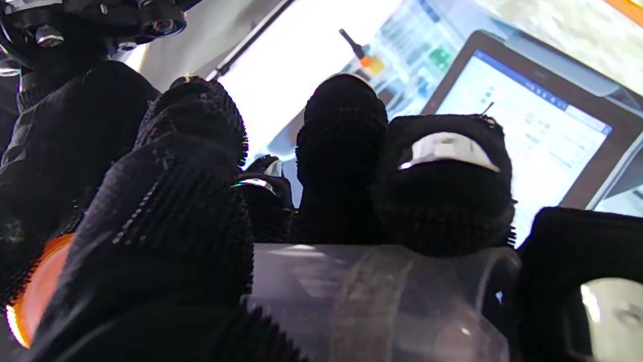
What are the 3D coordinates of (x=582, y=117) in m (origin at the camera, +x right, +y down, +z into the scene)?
(0.423, -0.103, 0.712)

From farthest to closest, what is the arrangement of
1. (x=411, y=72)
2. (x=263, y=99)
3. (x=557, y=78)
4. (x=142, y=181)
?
(x=263, y=99)
(x=411, y=72)
(x=557, y=78)
(x=142, y=181)

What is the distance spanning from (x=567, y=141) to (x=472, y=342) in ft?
2.434

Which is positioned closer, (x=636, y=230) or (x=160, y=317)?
(x=160, y=317)

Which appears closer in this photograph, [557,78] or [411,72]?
[557,78]

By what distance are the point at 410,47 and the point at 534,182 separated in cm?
45.6

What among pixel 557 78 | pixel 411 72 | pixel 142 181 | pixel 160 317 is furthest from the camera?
pixel 411 72

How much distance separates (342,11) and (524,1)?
2.393ft

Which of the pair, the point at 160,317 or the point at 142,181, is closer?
the point at 160,317

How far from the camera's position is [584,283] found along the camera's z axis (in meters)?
0.076

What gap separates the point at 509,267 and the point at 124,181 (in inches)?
2.87

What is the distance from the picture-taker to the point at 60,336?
6.1cm

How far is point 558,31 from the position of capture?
57.7cm

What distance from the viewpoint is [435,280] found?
0.082 m

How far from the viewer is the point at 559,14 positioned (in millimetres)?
524

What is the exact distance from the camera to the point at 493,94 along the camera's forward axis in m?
0.846

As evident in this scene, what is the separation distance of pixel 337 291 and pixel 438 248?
0.021 m

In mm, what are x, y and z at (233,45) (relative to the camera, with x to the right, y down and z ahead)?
(-322, -499, 1640)

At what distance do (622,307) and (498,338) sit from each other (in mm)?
20

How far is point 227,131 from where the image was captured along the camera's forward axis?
10.9 centimetres

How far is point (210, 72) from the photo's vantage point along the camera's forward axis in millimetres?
1654

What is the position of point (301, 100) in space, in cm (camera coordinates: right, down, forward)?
(-5.2, -21.3, 118.2)

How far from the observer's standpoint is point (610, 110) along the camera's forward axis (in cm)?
68.7
